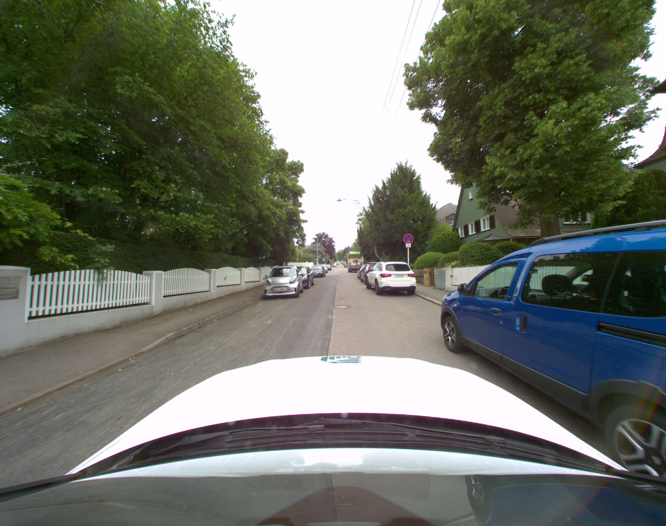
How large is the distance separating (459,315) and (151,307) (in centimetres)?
843

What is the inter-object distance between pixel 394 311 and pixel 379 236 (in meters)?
18.8

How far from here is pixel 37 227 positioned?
442 cm

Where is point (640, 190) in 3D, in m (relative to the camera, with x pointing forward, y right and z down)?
(12.95, 15.75, -3.63)

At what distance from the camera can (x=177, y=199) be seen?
7583 millimetres

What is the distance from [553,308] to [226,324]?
275 inches

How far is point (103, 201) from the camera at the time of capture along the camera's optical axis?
658 cm

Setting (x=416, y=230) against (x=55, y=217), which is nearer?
(x=55, y=217)

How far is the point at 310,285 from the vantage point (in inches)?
643

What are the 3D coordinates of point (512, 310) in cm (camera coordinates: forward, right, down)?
(284, 199, 54)

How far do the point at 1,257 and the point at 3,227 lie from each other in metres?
1.11

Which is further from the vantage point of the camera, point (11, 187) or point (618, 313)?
point (11, 187)

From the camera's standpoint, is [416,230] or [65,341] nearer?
[65,341]

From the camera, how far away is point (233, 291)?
13.5 metres

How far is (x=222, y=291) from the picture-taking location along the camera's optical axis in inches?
481

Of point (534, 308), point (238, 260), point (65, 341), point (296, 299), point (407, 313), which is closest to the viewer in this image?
point (534, 308)

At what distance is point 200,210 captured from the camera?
8992mm

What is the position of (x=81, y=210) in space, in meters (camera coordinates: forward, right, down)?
(8.10, -8.32, -1.63)

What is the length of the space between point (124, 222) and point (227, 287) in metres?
5.29

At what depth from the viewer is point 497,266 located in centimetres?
334

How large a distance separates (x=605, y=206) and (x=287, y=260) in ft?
72.5

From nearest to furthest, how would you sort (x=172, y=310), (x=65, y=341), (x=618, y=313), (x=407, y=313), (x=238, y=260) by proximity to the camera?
(x=618, y=313) < (x=65, y=341) < (x=407, y=313) < (x=172, y=310) < (x=238, y=260)

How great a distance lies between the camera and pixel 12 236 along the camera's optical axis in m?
4.12
